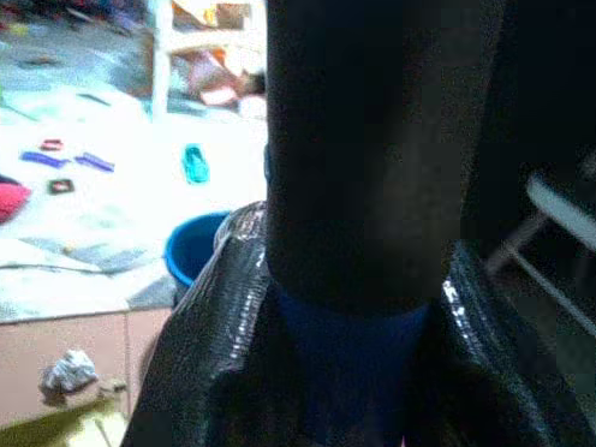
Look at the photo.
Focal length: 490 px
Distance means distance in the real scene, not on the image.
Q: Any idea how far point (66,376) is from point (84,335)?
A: ~5.1 inches
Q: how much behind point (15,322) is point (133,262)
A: ~7.8 inches
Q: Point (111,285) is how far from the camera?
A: ~46.1 inches
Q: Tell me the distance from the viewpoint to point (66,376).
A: ~36.4 inches
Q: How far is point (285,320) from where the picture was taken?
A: ~2.5 inches
